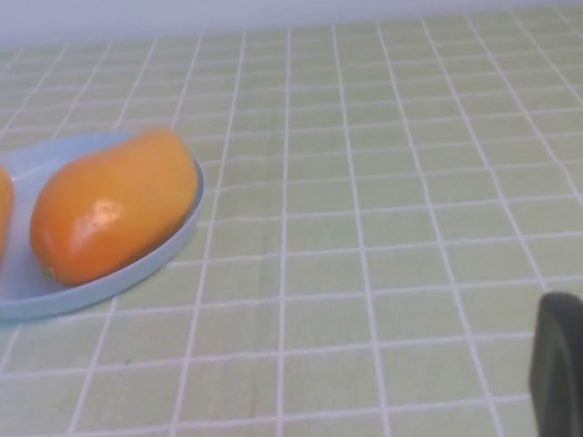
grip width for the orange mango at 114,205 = 7 cm
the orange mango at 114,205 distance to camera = 38 cm
